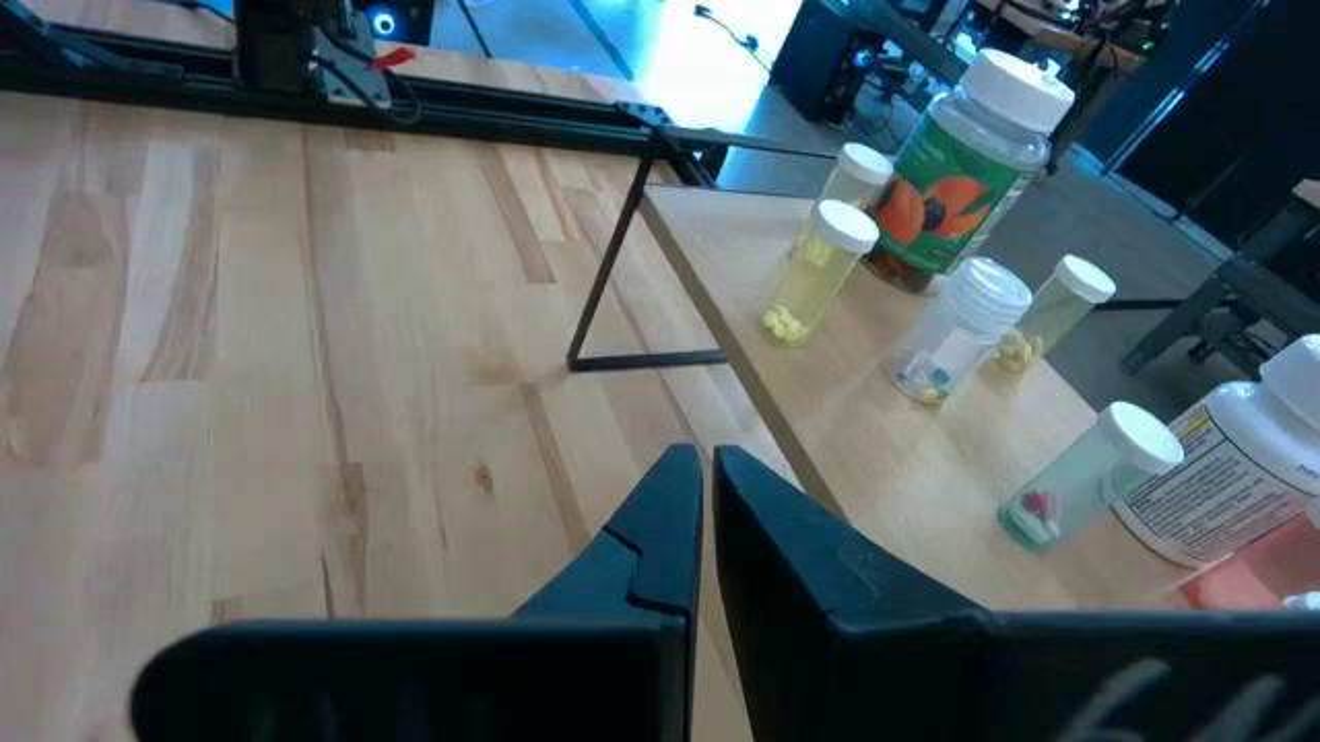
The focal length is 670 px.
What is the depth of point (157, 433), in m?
0.325
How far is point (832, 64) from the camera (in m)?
3.208
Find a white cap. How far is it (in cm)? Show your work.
Location: (1011, 85)
Endpoints: (972, 63), (1060, 116)
Size in the image = √((1060 - 972)² + (116 - 63)²) = 103 px
True size ≈ 4.8 cm
Distance = focal length × true size / size in the image = 670 × 4.8 / 103 = 31.2 cm
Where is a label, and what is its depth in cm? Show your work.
Location: (951, 194)
Endpoints: (909, 264), (974, 151)
Size in the image = √((974 - 909)² + (264 - 151)²) = 130 px
True size ≈ 6.2 cm
Distance = focal length × true size / size in the image = 670 × 6.2 / 130 = 32.0 cm
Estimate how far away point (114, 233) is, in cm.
40.2
